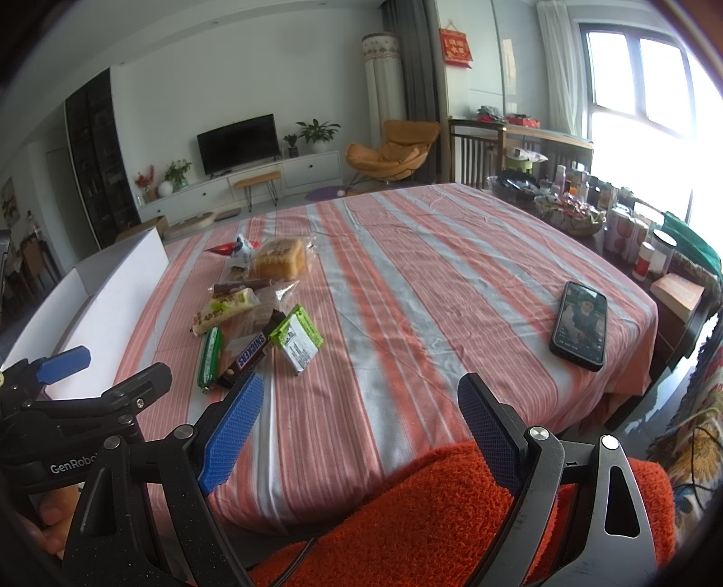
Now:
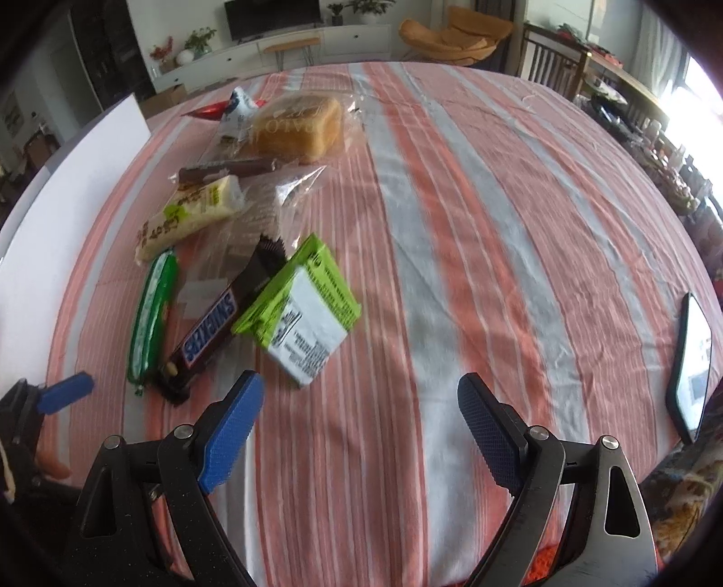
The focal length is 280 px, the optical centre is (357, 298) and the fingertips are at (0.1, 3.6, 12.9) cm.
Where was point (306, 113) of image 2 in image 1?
[285, 251]
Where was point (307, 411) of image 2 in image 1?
[301, 383]
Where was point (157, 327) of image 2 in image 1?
[216, 359]
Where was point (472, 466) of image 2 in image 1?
[390, 396]
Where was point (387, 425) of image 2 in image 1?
[341, 382]
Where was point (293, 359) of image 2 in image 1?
[293, 355]
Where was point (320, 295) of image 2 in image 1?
[302, 328]
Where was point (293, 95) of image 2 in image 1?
[274, 239]
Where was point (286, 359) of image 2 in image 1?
[290, 354]
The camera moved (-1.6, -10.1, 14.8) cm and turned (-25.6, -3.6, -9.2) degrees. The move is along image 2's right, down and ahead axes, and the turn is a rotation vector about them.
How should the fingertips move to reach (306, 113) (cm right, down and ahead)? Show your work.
In image 1: (285, 251)
Lens distortion: too large to triangulate
Depth ~ 19.0 cm
Right of the camera ~ -4.2 cm
Down from the camera ~ -15.2 cm
From the fingertips = (right, down, depth) - fingertips = (-4.2, -15.2, 19.0) - (0.1, 3.6, 12.9) = (-4.3, -18.8, 6.1) cm
Between the fingers? no
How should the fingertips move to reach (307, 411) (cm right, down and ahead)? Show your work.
In image 1: (301, 383)
Lens distortion: small
Without the rotation = (301, 383) rotated by (25.6, 3.6, 9.2) degrees = (318, 247)
Parallax in y = 247 - 411 = -164 px
Pixels from centre = 247 - 298 = -51 px
Depth = (focal length * move down - pixels from centre * move ahead) / parallax = (280 * (-10.1) - (-51) * 14.8) / (-164) = (-2828 - (-754.8)) / (-164) = -2073.2 / (-164) = 12.6 cm
Right of the camera ~ -2.5 cm
Down from the camera ~ 5.5 cm
From the fingertips = (right, down, depth) - fingertips = (-2.5, 5.5, 12.6) - (0.1, 3.6, 12.9) = (-2.6, 1.9, -0.3) cm
Between the fingers? maybe
